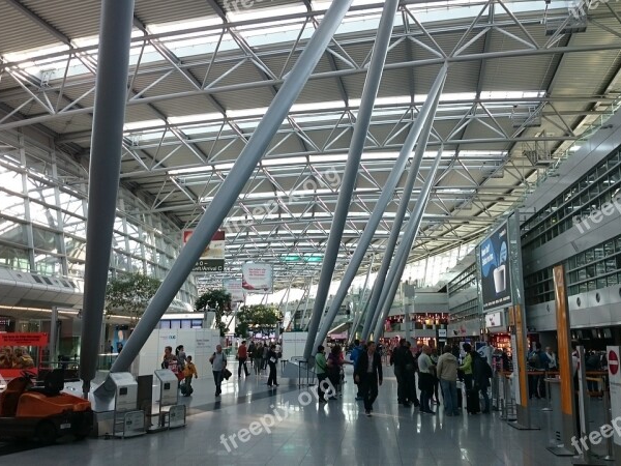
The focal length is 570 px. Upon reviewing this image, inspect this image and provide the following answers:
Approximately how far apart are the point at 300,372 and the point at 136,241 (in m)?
20.4

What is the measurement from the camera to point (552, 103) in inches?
1061

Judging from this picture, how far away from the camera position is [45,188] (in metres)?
30.3

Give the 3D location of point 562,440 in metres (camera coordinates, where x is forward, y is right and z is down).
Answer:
(9.41, 4.12, 3.39)

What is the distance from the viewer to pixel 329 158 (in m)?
35.4

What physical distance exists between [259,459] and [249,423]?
383 cm

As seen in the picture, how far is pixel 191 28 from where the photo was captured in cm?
1952

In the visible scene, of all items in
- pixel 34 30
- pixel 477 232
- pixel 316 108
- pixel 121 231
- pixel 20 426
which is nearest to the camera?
pixel 20 426

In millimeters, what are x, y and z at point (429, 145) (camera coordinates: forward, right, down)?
(31307, 6462, -4776)

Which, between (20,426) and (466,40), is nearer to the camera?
(20,426)

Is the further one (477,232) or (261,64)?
(477,232)

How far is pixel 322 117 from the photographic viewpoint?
2890cm

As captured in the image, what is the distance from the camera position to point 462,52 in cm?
2243

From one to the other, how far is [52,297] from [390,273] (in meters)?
17.0

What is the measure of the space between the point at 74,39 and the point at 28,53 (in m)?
2.83

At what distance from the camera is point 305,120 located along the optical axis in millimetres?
29092

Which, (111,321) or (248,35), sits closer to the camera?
(248,35)

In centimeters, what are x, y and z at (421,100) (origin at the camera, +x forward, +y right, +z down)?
(2629, 510, -605)

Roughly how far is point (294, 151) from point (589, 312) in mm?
17251

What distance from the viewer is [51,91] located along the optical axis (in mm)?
24830

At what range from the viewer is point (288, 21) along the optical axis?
1990 centimetres

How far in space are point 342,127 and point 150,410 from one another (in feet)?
69.5

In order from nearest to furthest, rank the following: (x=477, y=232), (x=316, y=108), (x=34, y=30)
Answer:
(x=34, y=30) < (x=316, y=108) < (x=477, y=232)
